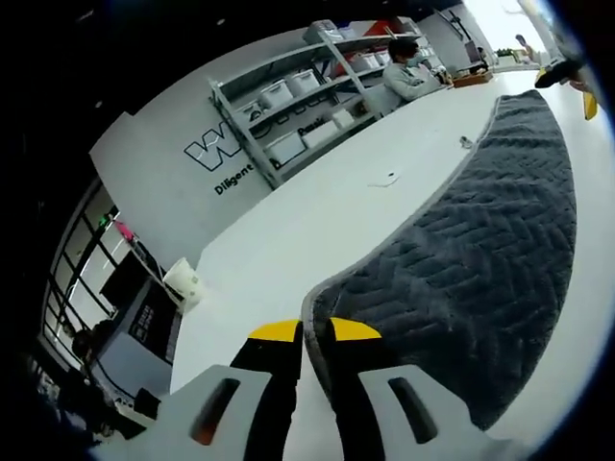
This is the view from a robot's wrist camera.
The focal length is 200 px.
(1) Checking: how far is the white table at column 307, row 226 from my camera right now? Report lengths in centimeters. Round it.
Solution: 35 centimeters, roughly.
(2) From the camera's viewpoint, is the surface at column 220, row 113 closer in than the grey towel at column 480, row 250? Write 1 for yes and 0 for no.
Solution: 0
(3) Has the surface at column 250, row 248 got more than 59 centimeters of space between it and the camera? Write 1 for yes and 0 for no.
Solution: 0
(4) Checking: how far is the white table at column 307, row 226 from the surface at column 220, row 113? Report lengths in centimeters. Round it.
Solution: 250 centimeters or so.
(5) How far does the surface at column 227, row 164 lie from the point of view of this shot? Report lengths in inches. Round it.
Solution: About 88 inches from the camera.
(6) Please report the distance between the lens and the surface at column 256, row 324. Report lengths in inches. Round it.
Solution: 8 inches from the camera.
